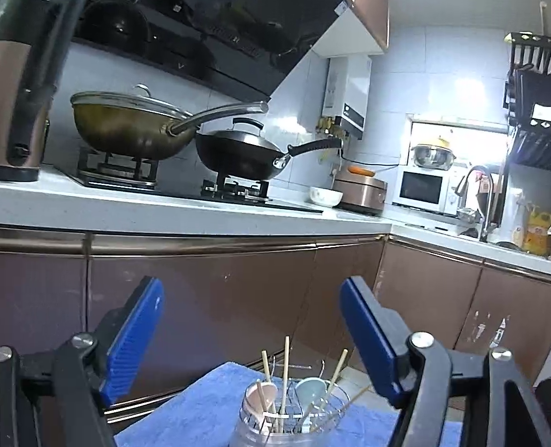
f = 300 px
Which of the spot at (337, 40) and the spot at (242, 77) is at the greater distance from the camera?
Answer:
spot at (337, 40)
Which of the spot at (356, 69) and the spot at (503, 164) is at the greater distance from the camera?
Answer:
spot at (356, 69)
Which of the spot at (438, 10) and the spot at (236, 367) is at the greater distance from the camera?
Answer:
spot at (438, 10)
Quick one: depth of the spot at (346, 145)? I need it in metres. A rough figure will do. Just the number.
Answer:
1.9
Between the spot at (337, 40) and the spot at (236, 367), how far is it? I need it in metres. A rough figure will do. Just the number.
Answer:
1.5
